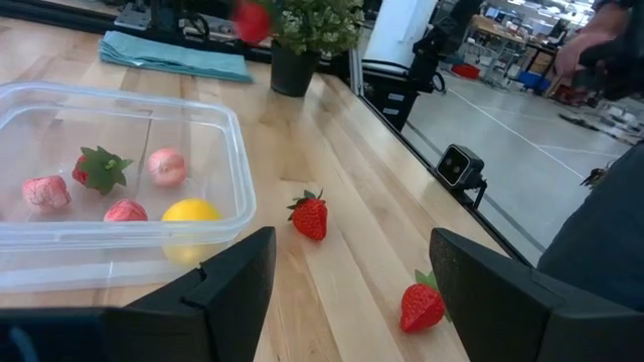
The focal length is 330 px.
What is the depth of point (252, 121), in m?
0.46
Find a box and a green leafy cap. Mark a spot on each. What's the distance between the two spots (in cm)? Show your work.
Box: pixel (122, 191), depth ≈ 28.0 cm
Green leafy cap: pixel (99, 167), depth ≈ 26.3 cm
Offset across the image ≈ 2.2 cm
Depth offset = 28.0 − 26.3 = 1.7 cm
Distance = √(offset across the image² + depth offset²) = √(2.2² + 1.7²) = 2.8 cm
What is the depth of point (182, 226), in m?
0.19
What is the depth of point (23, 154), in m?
0.25
